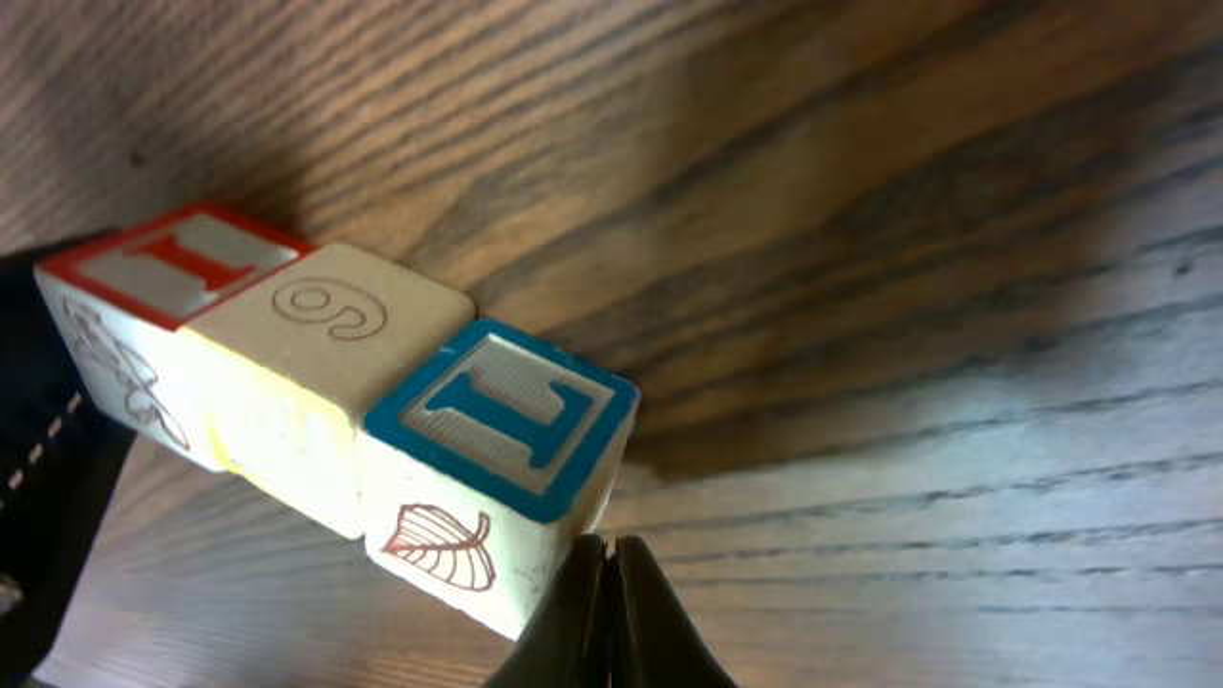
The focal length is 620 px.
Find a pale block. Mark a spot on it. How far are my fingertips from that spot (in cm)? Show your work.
Where the fingertips would meet: pixel (604, 569), depth ≈ 9.5 cm
Pale block: pixel (490, 440), depth ≈ 8.3 cm
Forward = object depth - fingertip depth = 8.3 - 9.5 = -1.2 cm
Right of the fingertips ≈ -1.5 cm
Down from the fingertips ≈ -2.2 cm
Straight-line distance = √(forward² + right² + down²) = √((-1.2)² + (-1.5)² + (-2.2)²) = 2.9 cm
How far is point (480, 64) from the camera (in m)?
0.079
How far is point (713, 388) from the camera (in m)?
0.091
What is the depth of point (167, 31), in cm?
9.8
